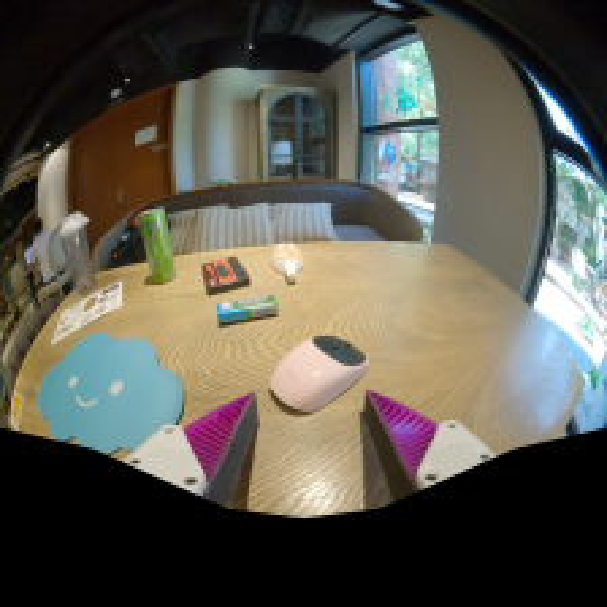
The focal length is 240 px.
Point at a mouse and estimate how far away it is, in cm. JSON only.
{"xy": [318, 369], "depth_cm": 20.8}
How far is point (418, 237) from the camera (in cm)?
100.8
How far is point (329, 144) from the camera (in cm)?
222.6
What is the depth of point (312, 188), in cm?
131.9
